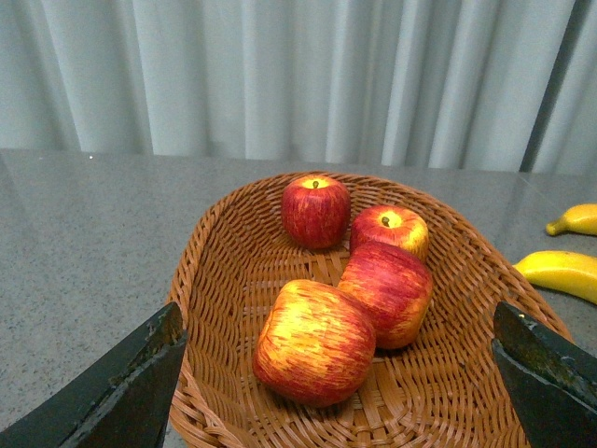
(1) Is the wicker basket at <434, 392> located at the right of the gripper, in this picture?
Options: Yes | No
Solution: Yes
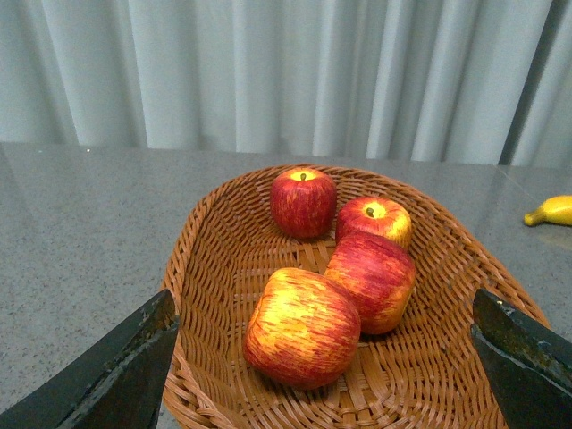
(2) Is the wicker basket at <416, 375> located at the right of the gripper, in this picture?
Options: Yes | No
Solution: Yes
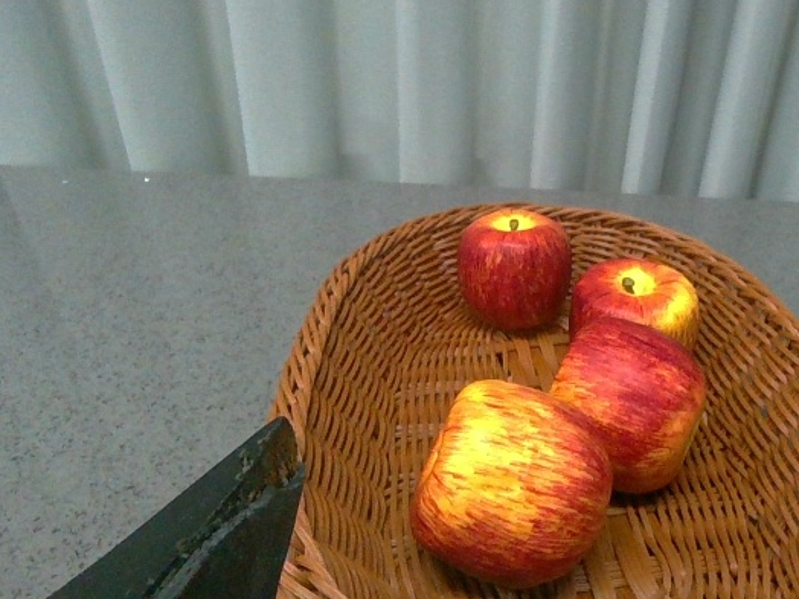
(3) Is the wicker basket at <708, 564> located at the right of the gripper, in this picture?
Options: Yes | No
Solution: Yes
